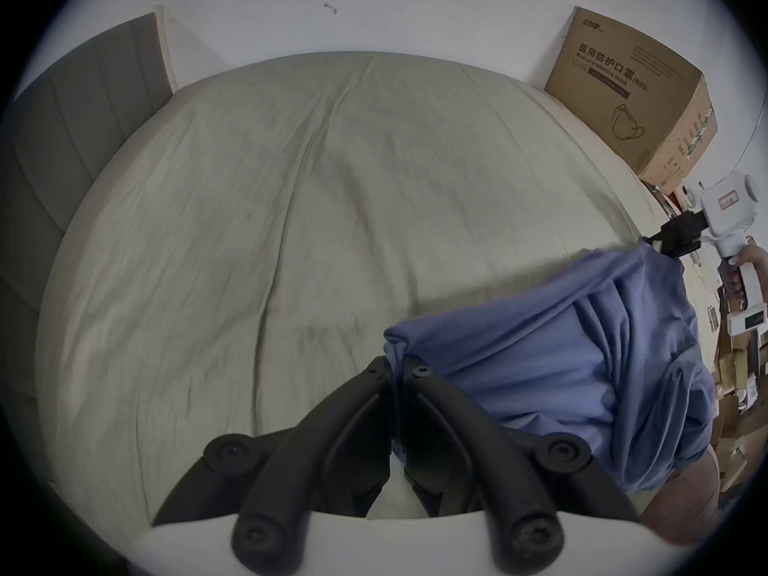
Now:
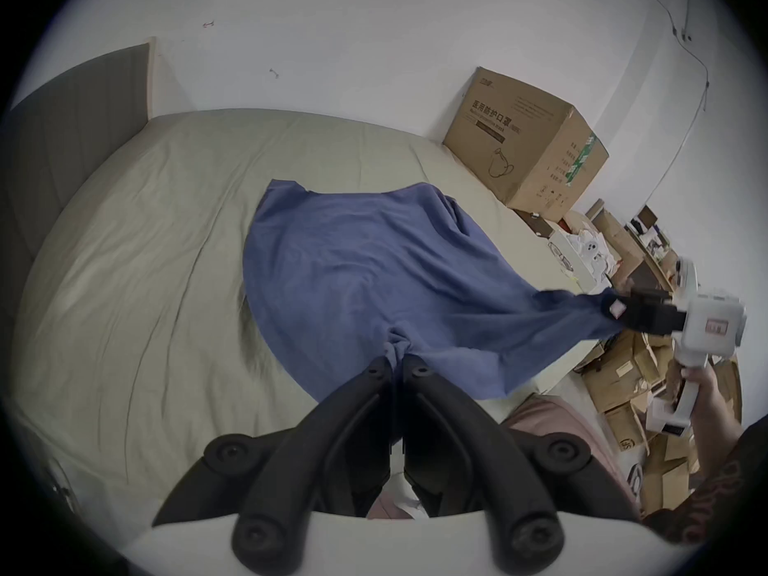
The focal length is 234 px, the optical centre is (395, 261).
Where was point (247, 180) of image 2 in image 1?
[333, 135]
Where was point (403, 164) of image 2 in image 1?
[536, 115]
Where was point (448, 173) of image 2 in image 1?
[578, 129]
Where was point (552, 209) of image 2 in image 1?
[669, 183]
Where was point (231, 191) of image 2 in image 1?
[307, 157]
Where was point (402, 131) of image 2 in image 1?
[502, 75]
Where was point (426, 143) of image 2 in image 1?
[533, 89]
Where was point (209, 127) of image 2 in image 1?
[252, 78]
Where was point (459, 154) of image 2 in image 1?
[571, 105]
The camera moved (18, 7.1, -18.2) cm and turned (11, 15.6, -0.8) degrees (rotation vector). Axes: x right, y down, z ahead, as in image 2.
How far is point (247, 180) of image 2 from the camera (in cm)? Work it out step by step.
Same point in image 1: (333, 135)
Lens distortion: too large to triangulate
Depth by eye ≈ 41.5 cm
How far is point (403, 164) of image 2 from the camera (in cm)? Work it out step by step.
Same point in image 1: (536, 115)
Lens distortion: too large to triangulate
Depth by eye ≈ 73.7 cm
